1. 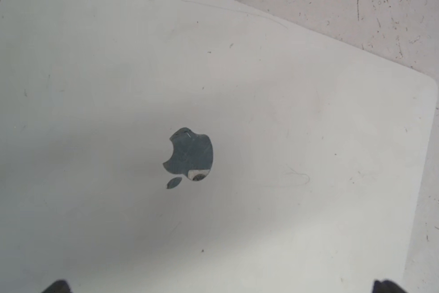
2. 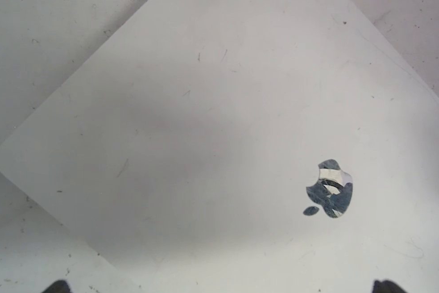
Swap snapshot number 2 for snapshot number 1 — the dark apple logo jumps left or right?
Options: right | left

left

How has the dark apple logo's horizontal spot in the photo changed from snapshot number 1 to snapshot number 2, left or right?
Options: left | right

right

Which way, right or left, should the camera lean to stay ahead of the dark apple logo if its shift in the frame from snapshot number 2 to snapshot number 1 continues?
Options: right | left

left

